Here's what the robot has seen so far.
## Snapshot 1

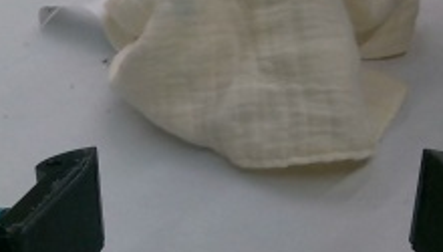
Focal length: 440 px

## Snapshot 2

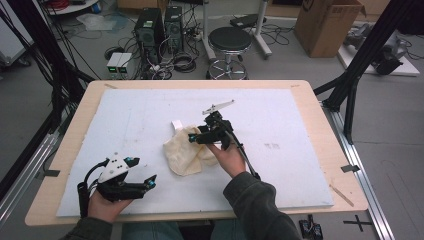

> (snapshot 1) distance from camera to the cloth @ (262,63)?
about 21cm
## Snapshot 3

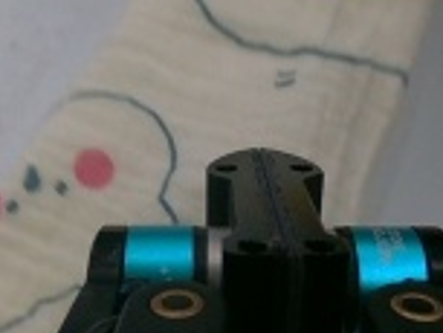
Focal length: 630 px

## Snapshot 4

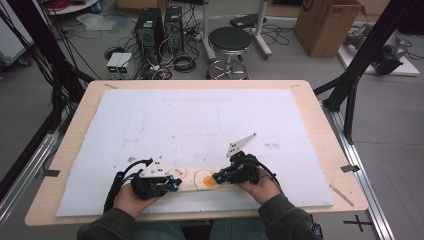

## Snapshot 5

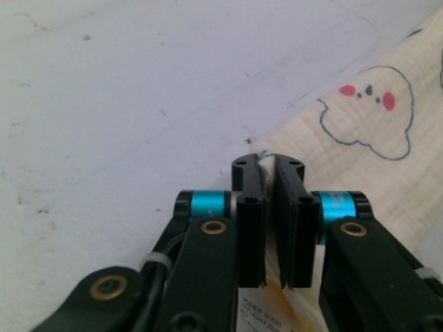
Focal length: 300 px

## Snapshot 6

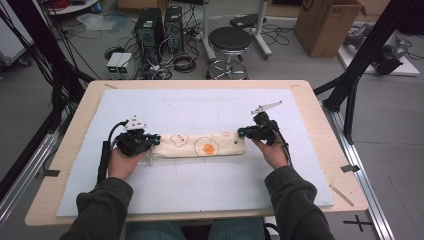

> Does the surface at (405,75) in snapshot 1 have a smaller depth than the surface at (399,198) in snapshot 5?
no
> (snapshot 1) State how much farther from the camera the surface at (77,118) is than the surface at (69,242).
about 15cm
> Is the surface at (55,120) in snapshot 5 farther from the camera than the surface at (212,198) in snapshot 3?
yes
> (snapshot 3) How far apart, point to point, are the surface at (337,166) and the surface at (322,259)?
about 7cm
